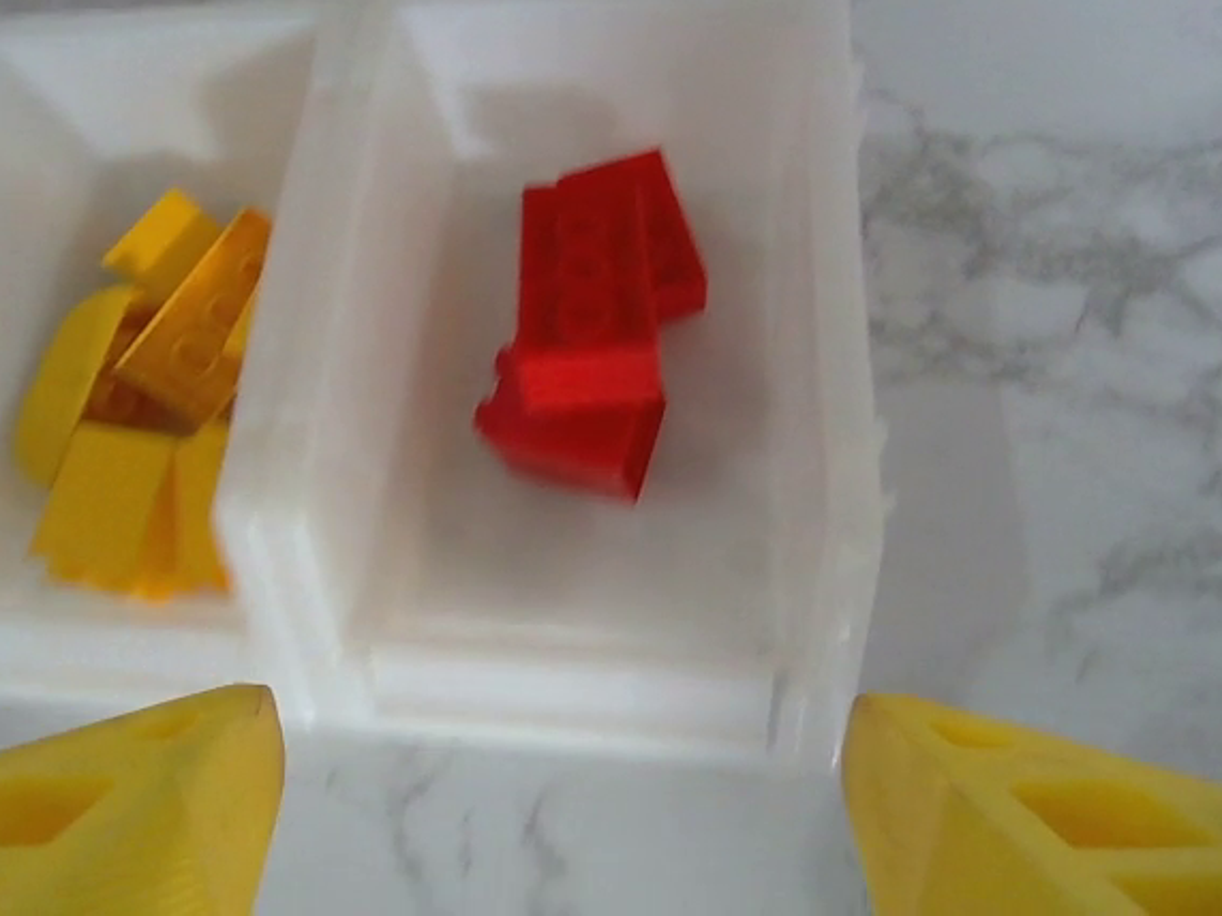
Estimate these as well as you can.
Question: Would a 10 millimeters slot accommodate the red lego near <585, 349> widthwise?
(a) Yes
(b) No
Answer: (b)

